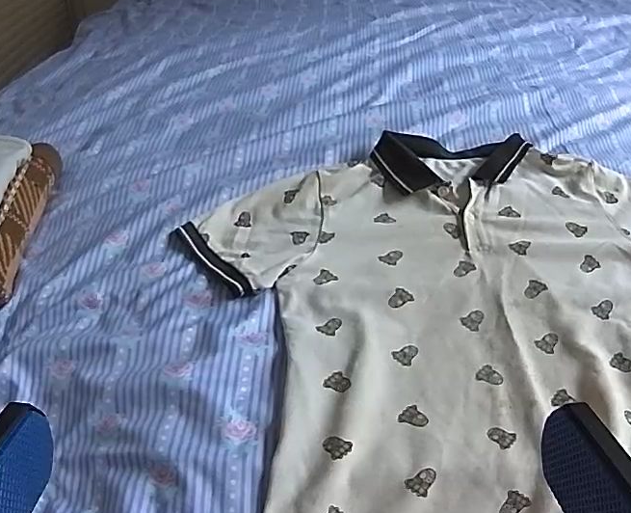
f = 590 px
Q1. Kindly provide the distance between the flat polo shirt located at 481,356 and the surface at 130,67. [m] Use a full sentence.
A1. The distance of the flat polo shirt located at 481,356 from the surface at 130,67 is about 0.784 m.

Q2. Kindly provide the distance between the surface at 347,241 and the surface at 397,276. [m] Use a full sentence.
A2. The distance of the surface at 347,241 from the surface at 397,276 is about 0.063 m.

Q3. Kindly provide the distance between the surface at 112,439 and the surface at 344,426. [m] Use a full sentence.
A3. The distance of the surface at 112,439 from the surface at 344,426 is about 0.168 m.

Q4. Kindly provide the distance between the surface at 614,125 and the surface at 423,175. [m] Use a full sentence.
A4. The distance of the surface at 614,125 from the surface at 423,175 is about 0.316 m.

